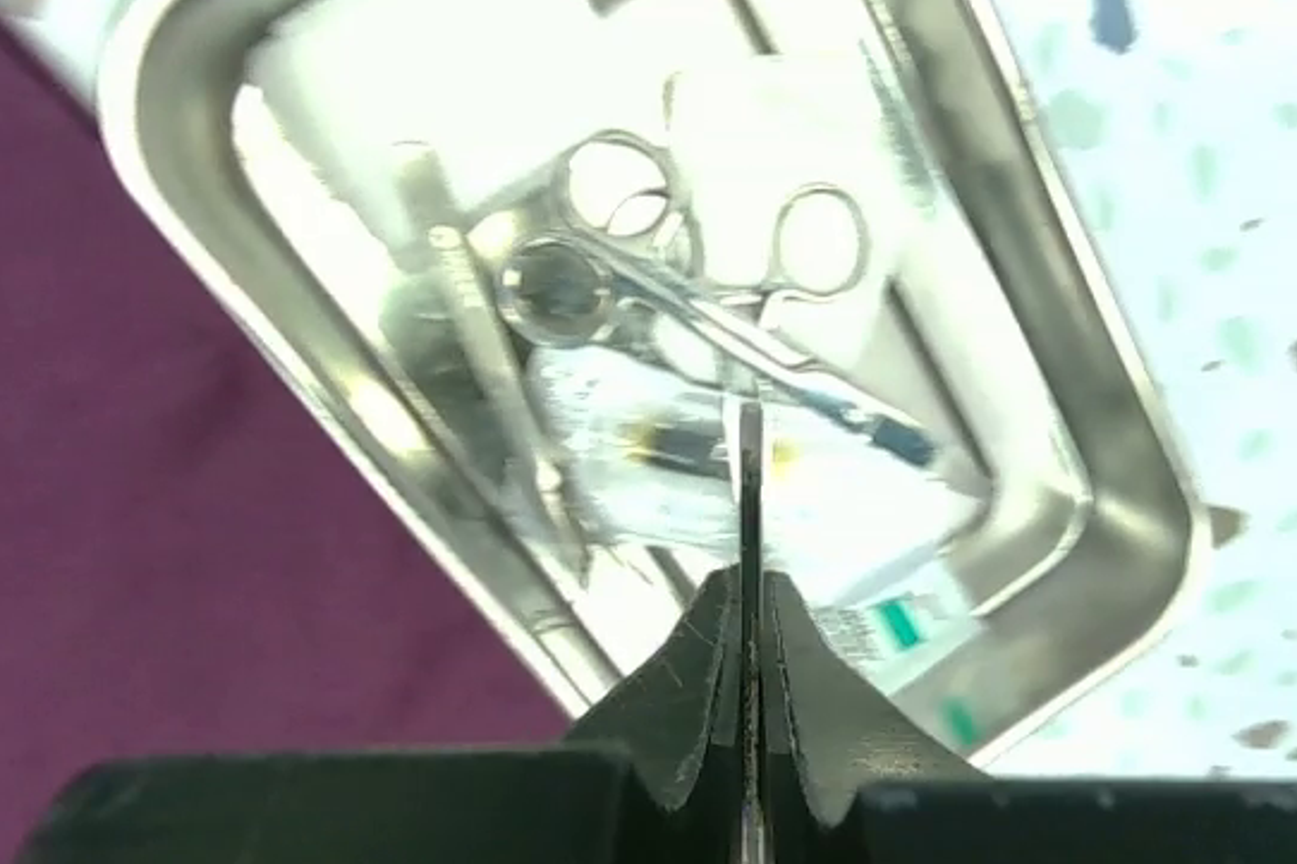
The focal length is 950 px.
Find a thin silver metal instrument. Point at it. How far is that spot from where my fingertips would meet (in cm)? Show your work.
Where the fingertips would meet: at (752, 595), depth ~ 14.9 cm
Thin silver metal instrument: at (419, 173), depth ~ 20.7 cm
Forward = object depth - fingertip depth = 20.7 - 14.9 = 5.8 cm
Right of the fingertips ~ -7.4 cm
Down from the fingertips ~ -8.6 cm
Distance = sqrt(forward**2 + right**2 + down**2) = sqrt(5.8**2 + (-7.4)**2 + (-8.6)**2) = 12.7 cm
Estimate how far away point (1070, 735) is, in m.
0.311
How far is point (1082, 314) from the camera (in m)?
0.229
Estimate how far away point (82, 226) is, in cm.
19.7
